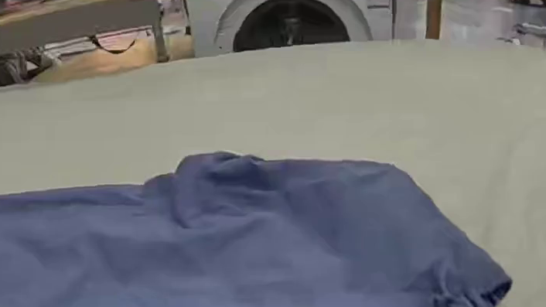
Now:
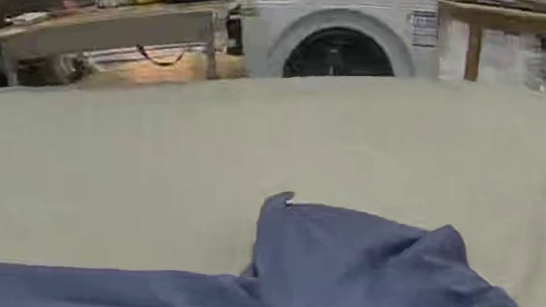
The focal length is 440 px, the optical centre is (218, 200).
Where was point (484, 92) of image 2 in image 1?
[443, 49]
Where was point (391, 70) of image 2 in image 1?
[347, 35]
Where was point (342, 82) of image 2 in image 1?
[293, 52]
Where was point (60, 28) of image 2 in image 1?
[3, 26]
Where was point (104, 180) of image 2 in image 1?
[15, 186]
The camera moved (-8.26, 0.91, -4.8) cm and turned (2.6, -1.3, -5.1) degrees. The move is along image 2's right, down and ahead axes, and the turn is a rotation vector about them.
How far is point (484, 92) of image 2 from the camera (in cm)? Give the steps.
Match in image 1: (443, 49)
Lens distortion: too large to triangulate
Depth ≈ 84.7 cm
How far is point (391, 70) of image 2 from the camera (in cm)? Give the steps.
Match in image 1: (347, 35)
Lens distortion: too large to triangulate
Depth ≈ 124.2 cm
